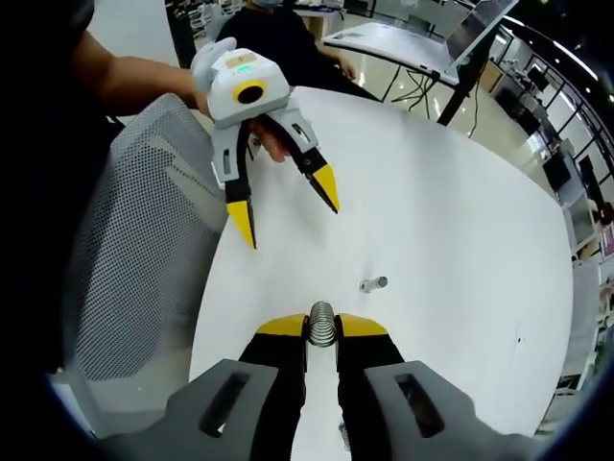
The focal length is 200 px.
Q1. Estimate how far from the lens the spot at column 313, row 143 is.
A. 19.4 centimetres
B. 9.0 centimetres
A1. A

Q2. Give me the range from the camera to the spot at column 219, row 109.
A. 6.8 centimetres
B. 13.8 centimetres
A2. B

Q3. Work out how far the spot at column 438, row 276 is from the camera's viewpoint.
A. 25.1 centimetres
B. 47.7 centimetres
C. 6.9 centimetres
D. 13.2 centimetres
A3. A

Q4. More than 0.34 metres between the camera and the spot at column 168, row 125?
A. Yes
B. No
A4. B

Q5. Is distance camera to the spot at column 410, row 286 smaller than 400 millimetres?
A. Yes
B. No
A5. A

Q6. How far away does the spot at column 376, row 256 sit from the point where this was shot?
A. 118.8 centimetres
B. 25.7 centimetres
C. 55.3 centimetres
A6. B

